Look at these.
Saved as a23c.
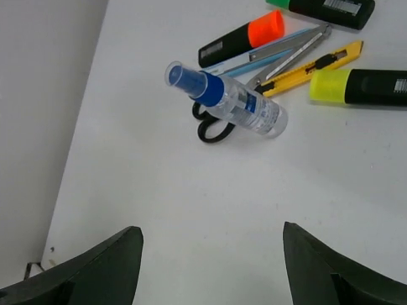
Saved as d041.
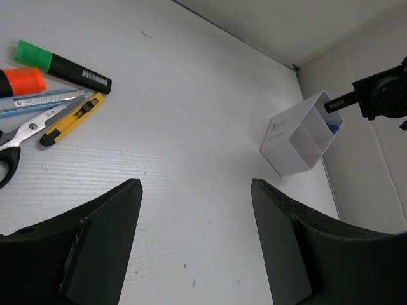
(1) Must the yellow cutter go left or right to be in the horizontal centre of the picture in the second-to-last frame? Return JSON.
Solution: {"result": "left"}
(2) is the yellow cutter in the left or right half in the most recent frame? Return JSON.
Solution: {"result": "left"}
